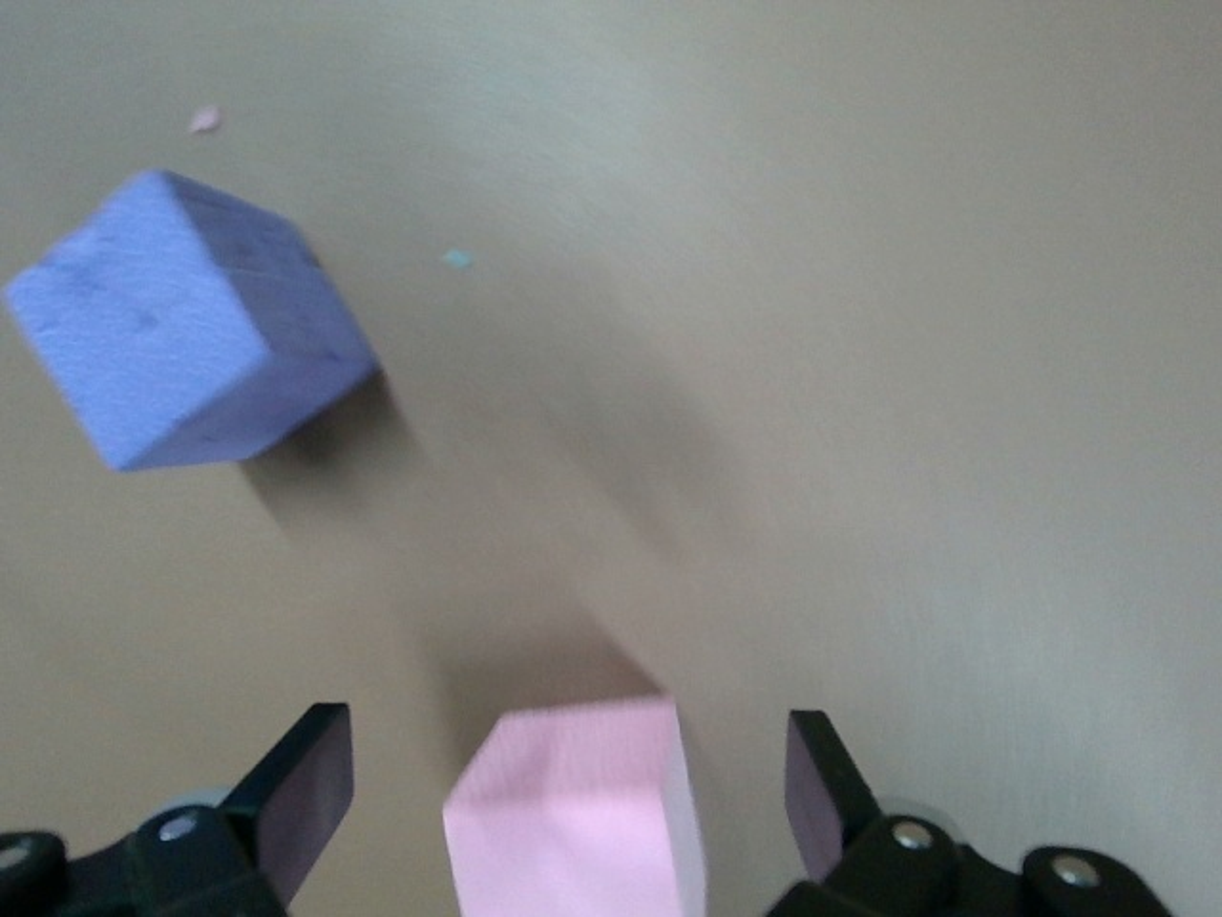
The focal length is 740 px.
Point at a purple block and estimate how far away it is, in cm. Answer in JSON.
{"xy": [188, 325], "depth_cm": 17.6}
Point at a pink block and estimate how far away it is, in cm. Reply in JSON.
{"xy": [569, 812], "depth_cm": 18.4}
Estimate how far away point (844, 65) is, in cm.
21.9
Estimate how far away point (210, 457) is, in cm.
21.4
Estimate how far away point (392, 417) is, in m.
0.247
